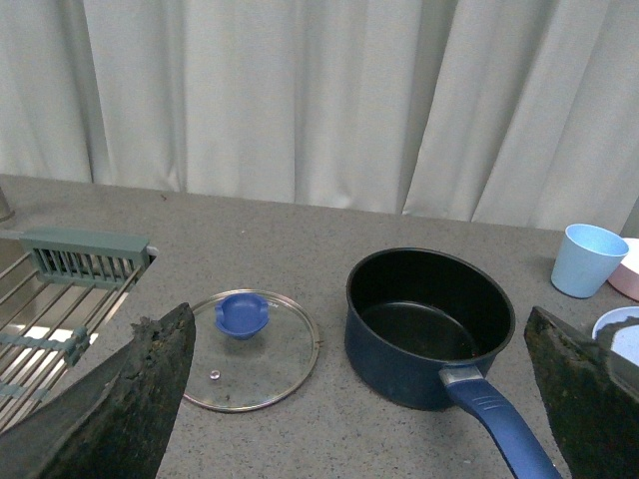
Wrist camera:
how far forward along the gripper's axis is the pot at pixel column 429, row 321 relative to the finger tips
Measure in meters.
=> 0.299
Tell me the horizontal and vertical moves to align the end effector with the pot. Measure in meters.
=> right by 0.127, then down by 0.260
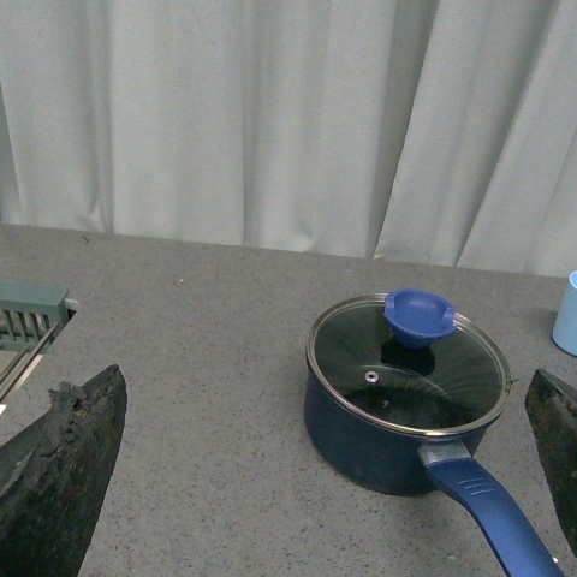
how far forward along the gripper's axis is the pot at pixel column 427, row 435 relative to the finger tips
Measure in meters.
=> 0.165
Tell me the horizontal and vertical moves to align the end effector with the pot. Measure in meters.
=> right by 0.096, then down by 0.189
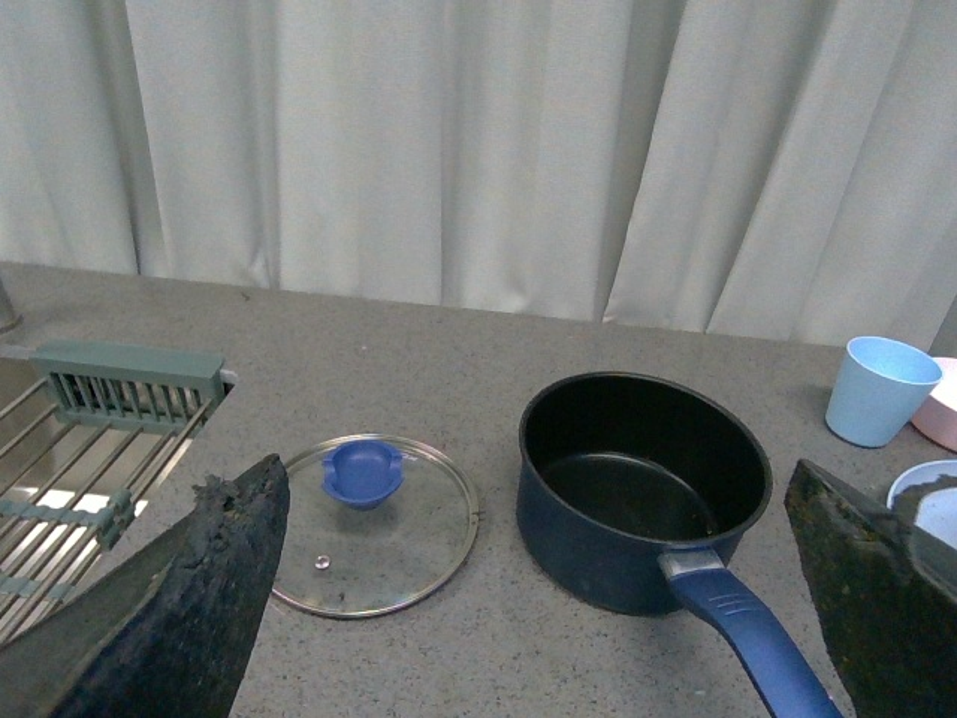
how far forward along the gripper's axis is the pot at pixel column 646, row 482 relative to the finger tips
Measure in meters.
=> 0.299
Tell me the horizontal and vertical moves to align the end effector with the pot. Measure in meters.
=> right by 0.130, then down by 0.260
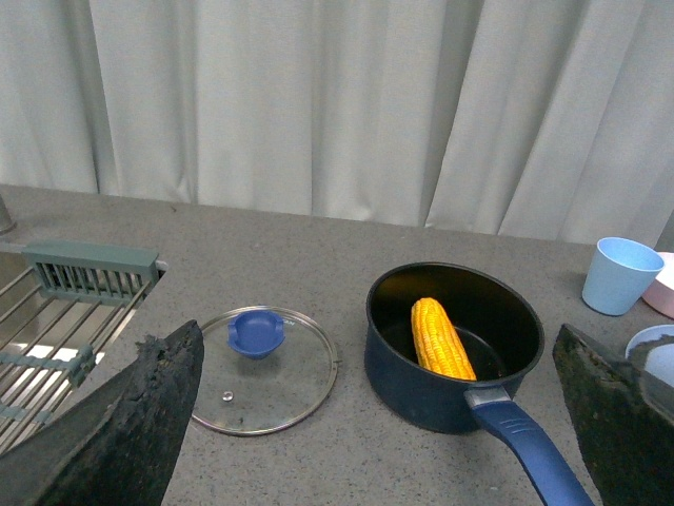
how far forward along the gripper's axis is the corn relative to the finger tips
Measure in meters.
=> 0.226
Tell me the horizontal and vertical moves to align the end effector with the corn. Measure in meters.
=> right by 0.091, then down by 0.214
